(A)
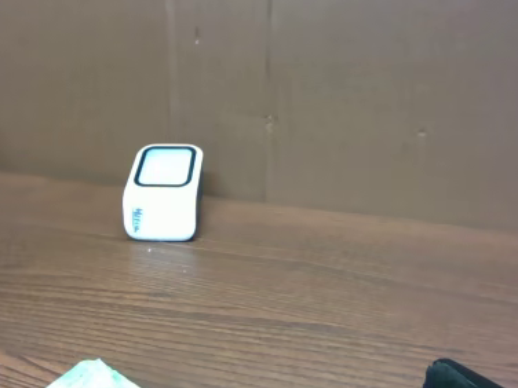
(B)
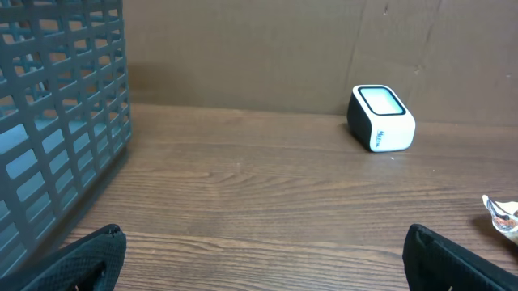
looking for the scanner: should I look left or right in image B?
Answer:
right
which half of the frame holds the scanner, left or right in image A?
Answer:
left
